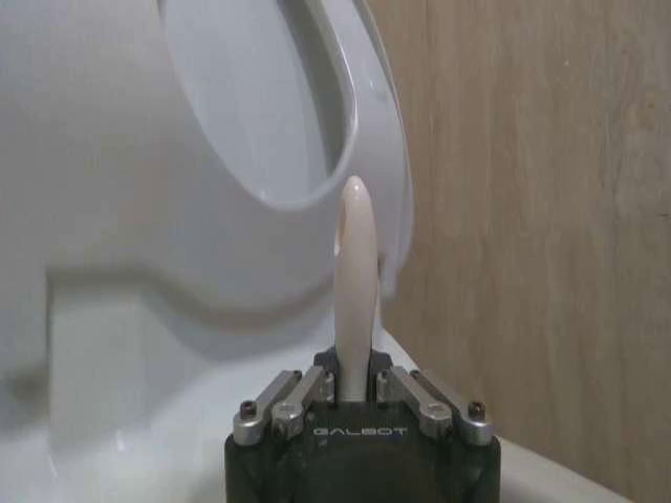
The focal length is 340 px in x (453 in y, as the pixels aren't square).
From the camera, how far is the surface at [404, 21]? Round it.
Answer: Around 30 inches
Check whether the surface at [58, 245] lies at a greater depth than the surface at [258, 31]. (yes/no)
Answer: No
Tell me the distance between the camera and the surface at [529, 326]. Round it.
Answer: Around 22 inches
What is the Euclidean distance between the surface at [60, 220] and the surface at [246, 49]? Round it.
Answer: Around 9 inches
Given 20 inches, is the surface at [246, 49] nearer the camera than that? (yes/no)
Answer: Yes
